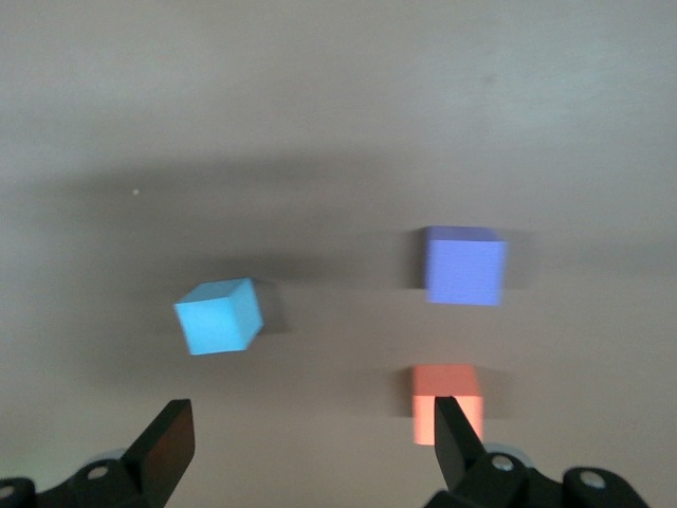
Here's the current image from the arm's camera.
**Question:** Suppose the orange block at (434, 380) slid a tiny bit right within the picture. Would its on-screen distance from the blue block at (219, 314) grow? Return JSON.
**Answer:** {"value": "yes"}

**Question:** If the orange block at (434, 380) slid into the blue block at (219, 314), which way would the blue block at (219, 314) get knocked from the camera's view, left or right? Return JSON.
**Answer:** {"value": "left"}

